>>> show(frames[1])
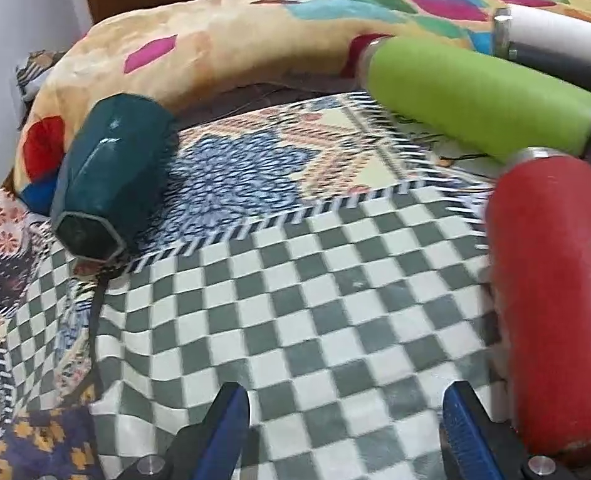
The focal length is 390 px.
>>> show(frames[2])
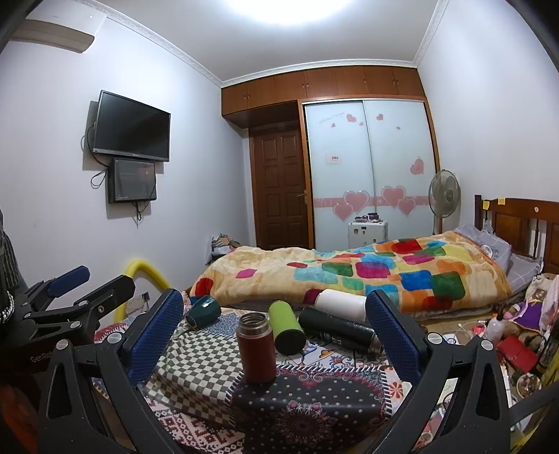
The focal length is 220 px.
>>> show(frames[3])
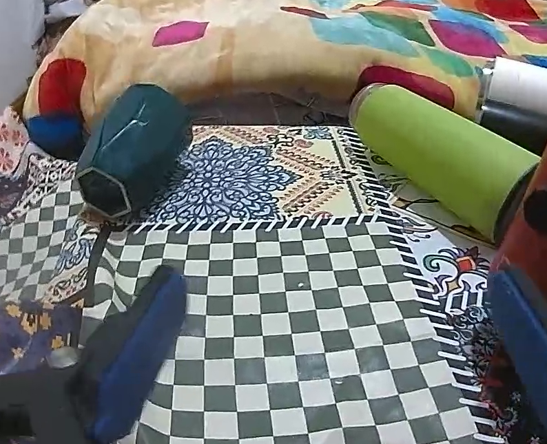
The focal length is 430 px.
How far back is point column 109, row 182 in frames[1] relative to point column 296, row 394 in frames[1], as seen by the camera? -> about 2.0 in
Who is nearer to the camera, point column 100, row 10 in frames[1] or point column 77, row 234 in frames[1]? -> point column 77, row 234 in frames[1]
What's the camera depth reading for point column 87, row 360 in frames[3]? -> about 3.2 in
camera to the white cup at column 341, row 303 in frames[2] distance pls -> about 18.5 in
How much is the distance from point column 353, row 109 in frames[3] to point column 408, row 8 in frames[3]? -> about 25.2 in
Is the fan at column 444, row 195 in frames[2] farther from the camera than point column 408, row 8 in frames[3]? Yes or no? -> yes
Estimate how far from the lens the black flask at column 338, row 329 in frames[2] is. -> about 15.6 in
